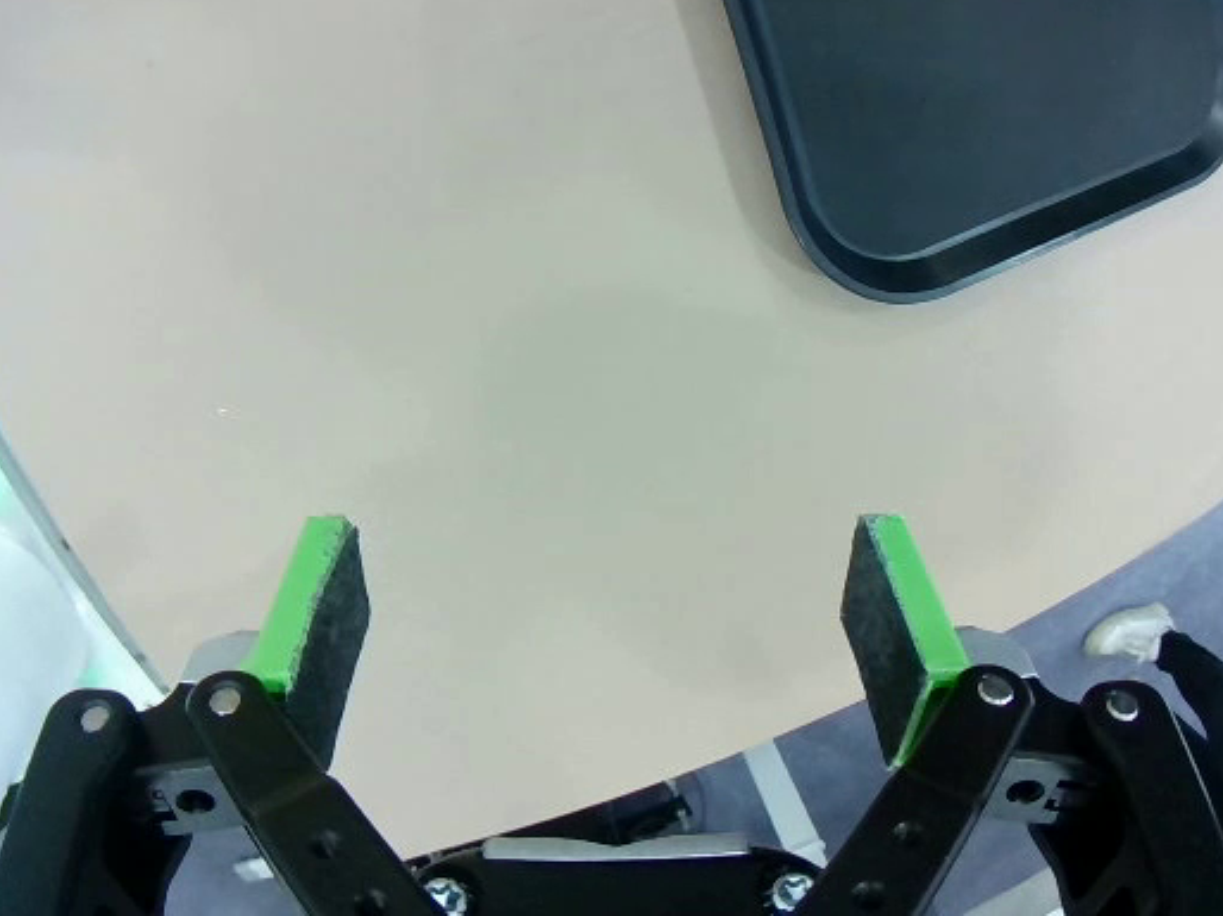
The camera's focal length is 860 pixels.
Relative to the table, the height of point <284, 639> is 21 cm.
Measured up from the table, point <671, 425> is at 0 cm.
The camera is 30 cm above the table.
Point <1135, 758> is 25 cm above the table.
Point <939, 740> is 24 cm above the table.
